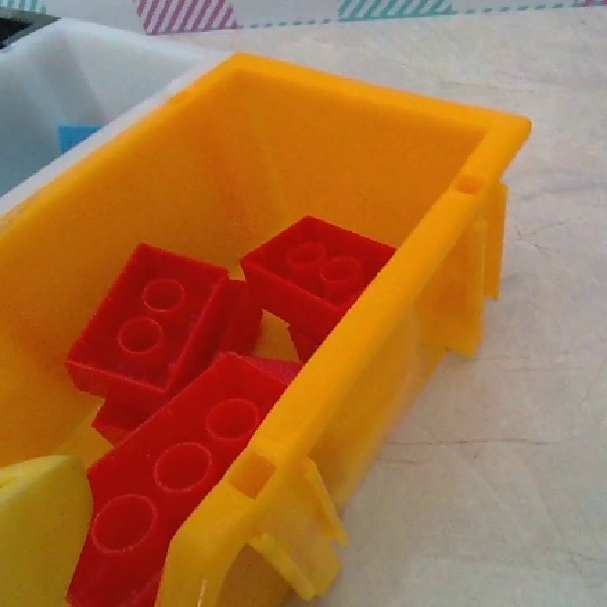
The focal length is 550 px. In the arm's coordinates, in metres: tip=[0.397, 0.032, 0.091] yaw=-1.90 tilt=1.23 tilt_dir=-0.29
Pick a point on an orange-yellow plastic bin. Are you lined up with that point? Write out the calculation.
Orange-yellow plastic bin: pixel (372, 344)
Spot straight below the gripper: (395, 599)
Gap right in the picture ≈ 0.002 m
Gap up in the picture ≈ 0.030 m
Picture right, in the arm's axes = (cos(yaw), sin(yaw)) = (cos(-1.90), sin(-1.90)) = (-0.323, -0.946)
Picture up, in the arm's axes = (-sin(yaw), cos(yaw)) = (0.946, -0.323)
Move = gap right · picture right + gap up · picture up = 0.002 · (-0.323, -0.946) + 0.030 · (0.946, -0.323) = (0.028, -0.012) m
New position = tip + move = (0.397, 0.032) + (0.028, -0.012) = (0.425, 0.020) m
Distance to move = √(0.028² + (-0.012)²) = 0.030 m
Lined up (within 0.02 m)? 0.030 ≥ 0.02, so no
